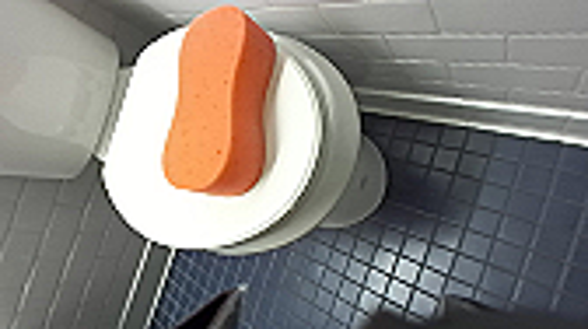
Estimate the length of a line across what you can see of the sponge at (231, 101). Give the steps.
Physical size ≈ 10.6 cm
Edges: (181, 97), (264, 105)
Size in pixels = √((264 − 181)² + (105 − 97)²) = 83 px
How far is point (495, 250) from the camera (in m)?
0.602
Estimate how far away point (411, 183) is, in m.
0.720
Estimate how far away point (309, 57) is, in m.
0.418
